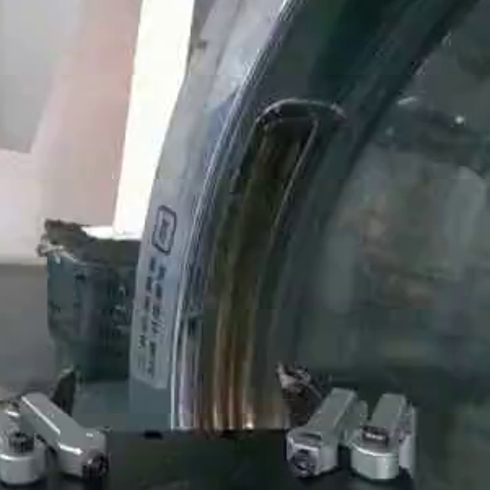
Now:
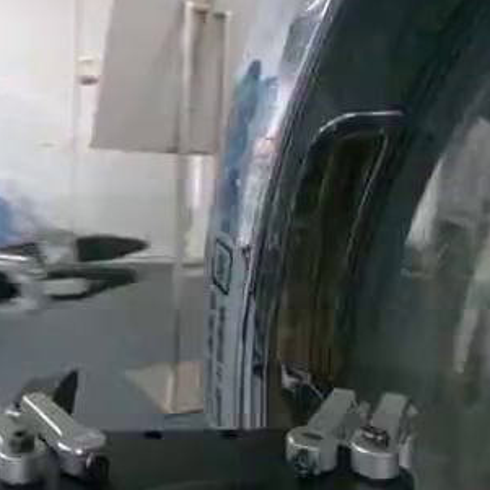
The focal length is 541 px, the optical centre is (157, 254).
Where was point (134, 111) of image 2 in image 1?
out of view
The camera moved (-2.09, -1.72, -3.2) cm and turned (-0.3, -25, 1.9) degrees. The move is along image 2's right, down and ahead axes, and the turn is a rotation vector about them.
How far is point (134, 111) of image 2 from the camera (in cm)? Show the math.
Match in image 1: out of view, so can't triangulate
Depth by eye ≈ 134.5 cm
